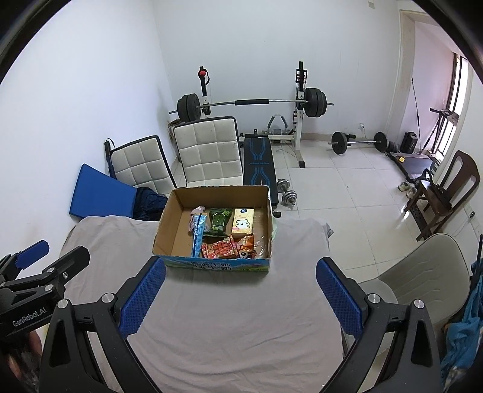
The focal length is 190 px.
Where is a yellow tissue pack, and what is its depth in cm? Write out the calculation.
Location: (242, 222)
Endpoints: (233, 221), (253, 223)
Size in pixels = √((253 − 233)² + (223 − 221)²) = 20 px
Real size ≈ 6.1 cm
Distance from the camera = focal length × real size / size in pixels = 190 × 6.1 / 20 = 58.0 cm
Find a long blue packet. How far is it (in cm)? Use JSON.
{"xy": [198, 231], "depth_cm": 55.2}
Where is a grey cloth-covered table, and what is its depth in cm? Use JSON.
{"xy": [226, 317], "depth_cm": 42.6}
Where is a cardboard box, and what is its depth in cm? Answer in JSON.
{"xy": [163, 224], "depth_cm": 53.2}
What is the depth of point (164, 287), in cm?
48.9
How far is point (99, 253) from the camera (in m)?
0.561
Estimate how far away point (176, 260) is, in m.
0.472
